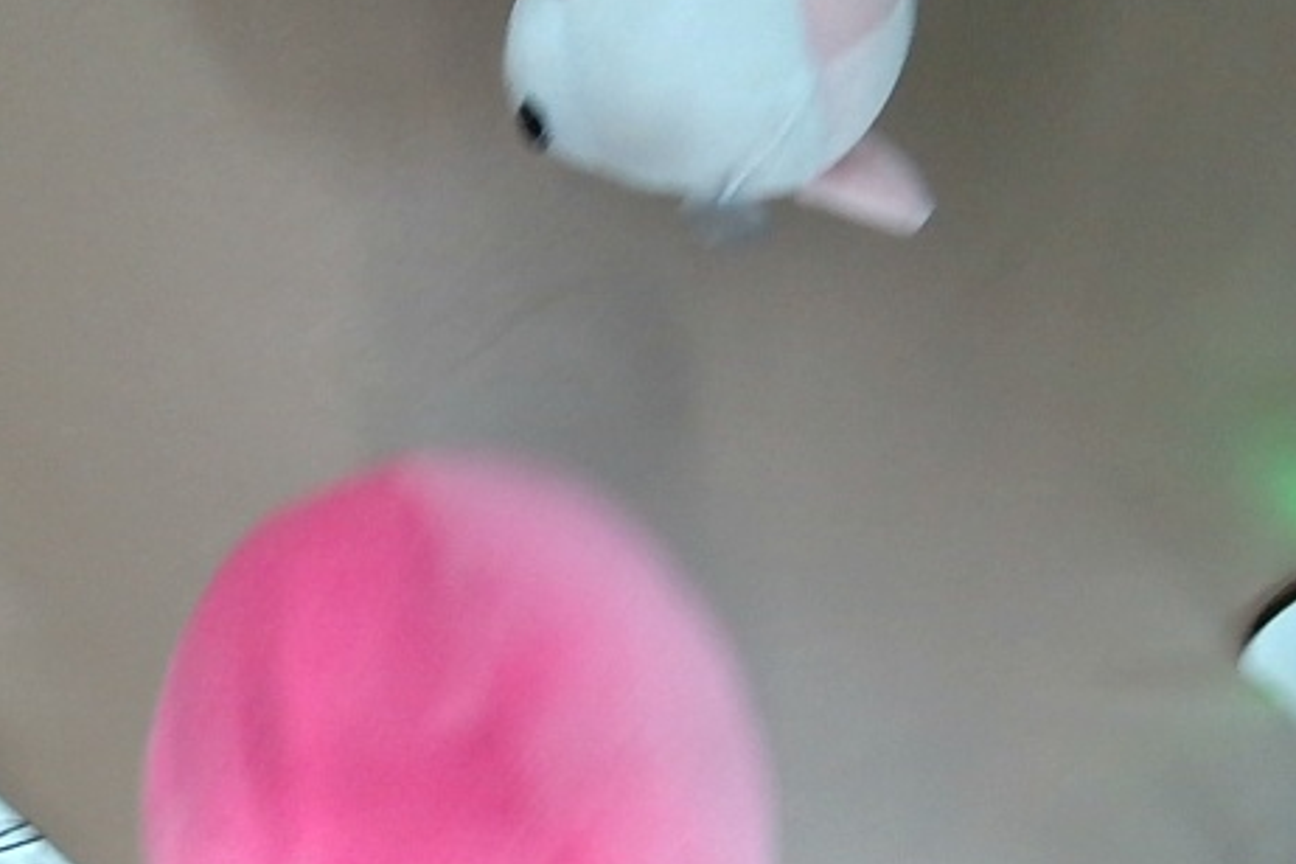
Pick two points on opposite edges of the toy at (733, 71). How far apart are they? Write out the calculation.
Actual size ≈ 10.8 cm
Edges: (506, 71), (899, 71)
Size in the image = 899 − 506 = 393 px
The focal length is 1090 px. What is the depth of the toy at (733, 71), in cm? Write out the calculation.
Distance = focal length × actual size ÷ size in the image = 1090 × 10.8 ÷ 393 = 30.0 cm
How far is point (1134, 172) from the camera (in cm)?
51.0
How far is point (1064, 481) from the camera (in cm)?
66.9
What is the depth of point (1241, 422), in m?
0.651
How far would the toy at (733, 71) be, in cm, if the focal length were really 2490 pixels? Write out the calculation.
Distance = focal length × actual size ÷ size in the image = 2490 × 10.8 ÷ 393 = 68.4 cm
